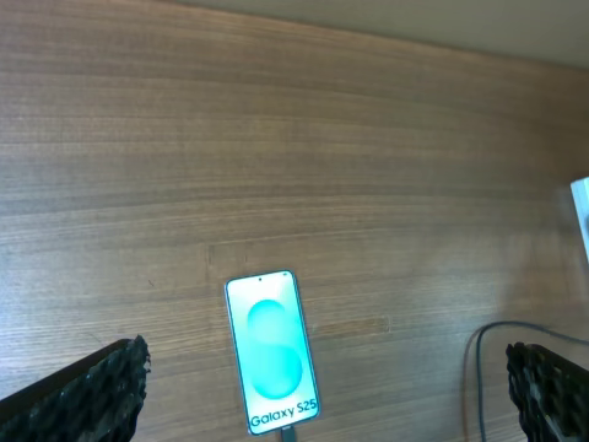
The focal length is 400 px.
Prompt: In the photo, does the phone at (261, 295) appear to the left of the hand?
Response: Yep.

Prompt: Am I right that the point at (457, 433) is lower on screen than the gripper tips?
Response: Yep.

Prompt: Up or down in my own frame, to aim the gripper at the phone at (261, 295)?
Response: down

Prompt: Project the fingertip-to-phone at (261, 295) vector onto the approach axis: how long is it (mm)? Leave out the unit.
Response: 251

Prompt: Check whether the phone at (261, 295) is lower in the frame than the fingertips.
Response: Nope.

